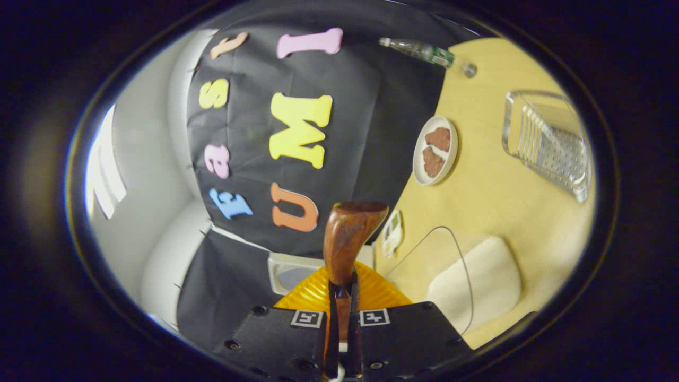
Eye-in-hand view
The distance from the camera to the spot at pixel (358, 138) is 66 cm.
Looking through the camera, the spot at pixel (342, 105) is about 60 cm away.
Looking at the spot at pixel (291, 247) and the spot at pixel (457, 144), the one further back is the spot at pixel (291, 247).
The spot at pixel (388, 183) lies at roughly 73 cm from the camera.
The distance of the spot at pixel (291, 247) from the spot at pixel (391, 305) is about 117 cm.
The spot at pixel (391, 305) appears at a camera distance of 7 cm.
